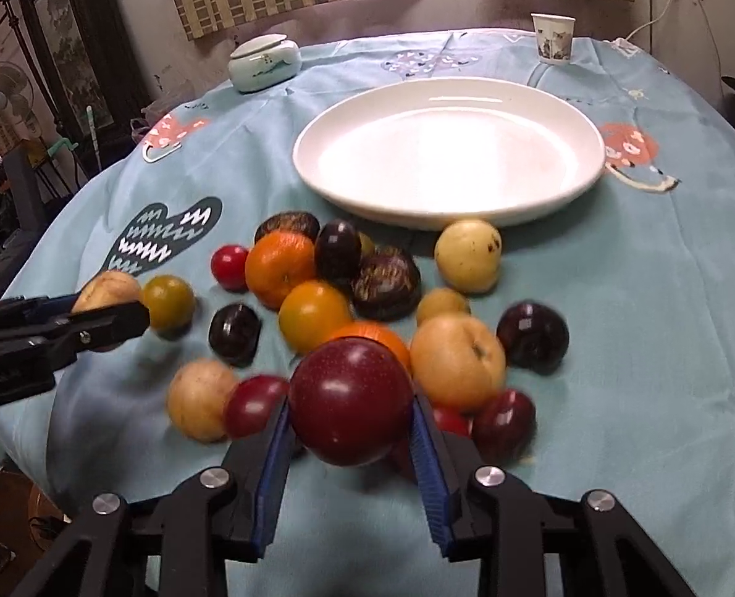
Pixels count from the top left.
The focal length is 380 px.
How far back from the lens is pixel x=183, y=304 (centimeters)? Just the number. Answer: 22.3
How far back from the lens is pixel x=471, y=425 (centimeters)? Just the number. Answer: 14.2
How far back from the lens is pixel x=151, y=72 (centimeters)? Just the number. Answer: 132.5
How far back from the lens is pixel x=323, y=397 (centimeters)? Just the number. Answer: 9.7
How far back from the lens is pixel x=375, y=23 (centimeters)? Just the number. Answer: 103.3
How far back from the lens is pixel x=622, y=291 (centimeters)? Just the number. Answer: 18.7
